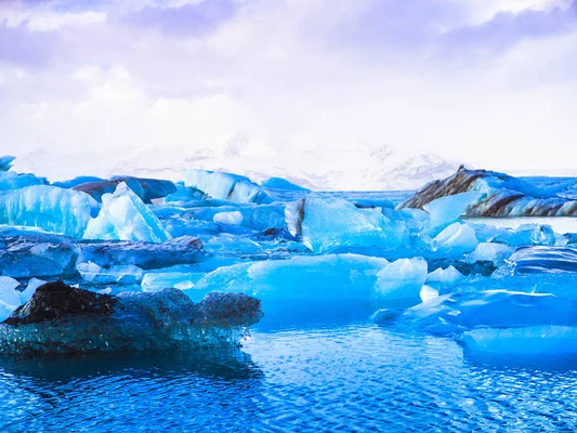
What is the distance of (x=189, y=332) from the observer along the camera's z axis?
3631 mm

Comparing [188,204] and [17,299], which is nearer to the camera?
[17,299]

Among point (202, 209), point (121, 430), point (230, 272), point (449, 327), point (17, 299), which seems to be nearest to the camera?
point (121, 430)

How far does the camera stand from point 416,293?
5.85m

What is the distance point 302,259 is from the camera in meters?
6.11

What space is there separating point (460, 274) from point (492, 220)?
61.6 ft

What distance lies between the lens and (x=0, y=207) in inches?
473

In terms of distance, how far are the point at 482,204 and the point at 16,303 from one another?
78.8 feet

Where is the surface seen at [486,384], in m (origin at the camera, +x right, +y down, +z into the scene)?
(0.84, 0.72, 2.86)

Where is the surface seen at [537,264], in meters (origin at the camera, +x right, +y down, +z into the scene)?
(2.64, 0.51, 7.12)

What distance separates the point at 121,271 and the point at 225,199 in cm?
1605

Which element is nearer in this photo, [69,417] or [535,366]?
[69,417]

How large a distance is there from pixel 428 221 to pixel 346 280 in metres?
5.70

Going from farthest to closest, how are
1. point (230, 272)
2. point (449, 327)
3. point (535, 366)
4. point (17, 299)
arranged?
point (230, 272) → point (17, 299) → point (449, 327) → point (535, 366)

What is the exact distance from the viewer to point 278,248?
11.0m

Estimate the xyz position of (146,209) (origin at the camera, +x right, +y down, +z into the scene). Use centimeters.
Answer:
(-221, -11, 1055)

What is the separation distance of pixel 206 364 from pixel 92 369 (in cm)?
53

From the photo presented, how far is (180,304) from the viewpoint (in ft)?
12.3

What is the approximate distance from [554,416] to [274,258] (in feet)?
23.0

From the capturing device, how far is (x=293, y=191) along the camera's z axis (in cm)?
3500

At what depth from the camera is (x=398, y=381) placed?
116 inches

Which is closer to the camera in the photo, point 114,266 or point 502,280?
point 502,280

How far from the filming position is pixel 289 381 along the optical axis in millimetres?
2971
